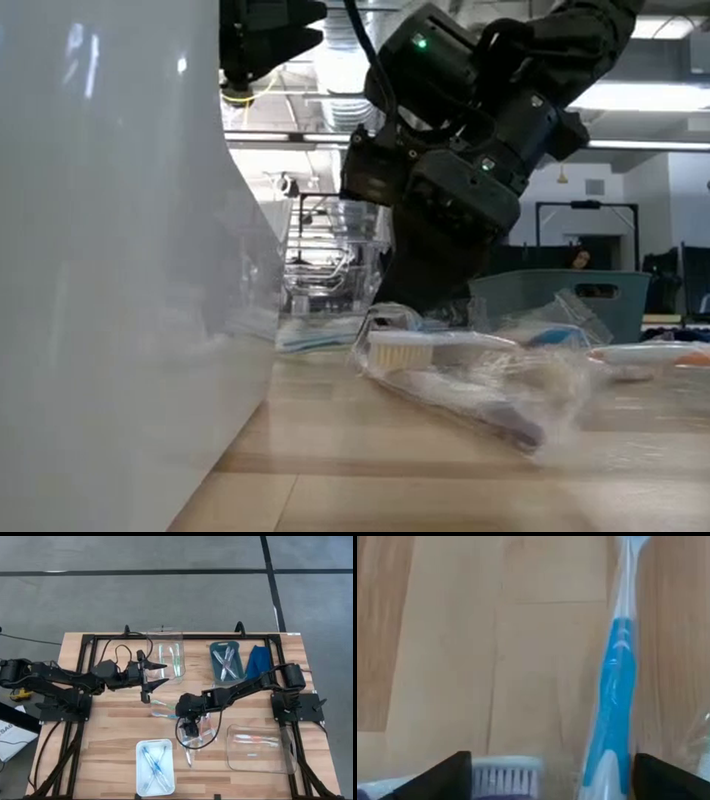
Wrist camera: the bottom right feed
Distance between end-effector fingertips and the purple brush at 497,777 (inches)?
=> 0.9 in
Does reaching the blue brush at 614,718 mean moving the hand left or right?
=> right
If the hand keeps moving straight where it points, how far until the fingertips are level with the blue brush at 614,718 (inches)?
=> 0.4 in
